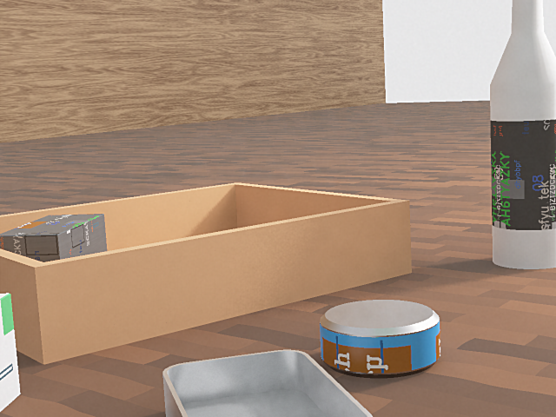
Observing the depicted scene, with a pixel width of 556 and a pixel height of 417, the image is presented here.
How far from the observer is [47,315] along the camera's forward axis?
0.672 metres

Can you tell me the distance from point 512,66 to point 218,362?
18.99 inches

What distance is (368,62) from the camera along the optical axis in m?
5.751

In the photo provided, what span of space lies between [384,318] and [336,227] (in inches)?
9.12

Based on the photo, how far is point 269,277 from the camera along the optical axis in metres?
0.801

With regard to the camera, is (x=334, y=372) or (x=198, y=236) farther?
(x=198, y=236)

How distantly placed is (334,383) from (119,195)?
1.231m

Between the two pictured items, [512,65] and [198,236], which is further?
[512,65]

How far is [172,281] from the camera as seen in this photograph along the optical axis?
73.8cm

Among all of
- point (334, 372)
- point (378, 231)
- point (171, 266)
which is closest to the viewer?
point (334, 372)

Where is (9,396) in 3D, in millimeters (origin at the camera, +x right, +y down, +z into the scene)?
(-178, 124, 591)

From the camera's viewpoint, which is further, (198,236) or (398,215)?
(398,215)

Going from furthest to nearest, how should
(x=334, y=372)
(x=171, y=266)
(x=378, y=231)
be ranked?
(x=378, y=231) > (x=171, y=266) > (x=334, y=372)

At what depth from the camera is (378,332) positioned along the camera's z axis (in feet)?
1.962

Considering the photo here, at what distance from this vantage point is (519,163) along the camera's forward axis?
892 millimetres

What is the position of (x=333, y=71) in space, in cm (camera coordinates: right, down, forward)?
(33.7, -83.5, 544.4)

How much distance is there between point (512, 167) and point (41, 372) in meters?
0.502

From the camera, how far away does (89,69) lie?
156.21 inches

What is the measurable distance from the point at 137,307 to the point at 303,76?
15.027 ft

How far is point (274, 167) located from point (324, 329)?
4.776ft

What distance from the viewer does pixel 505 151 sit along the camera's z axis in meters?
0.900

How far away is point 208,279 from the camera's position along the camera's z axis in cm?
76.0

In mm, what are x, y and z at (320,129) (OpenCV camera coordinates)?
(160, -299, 3392)
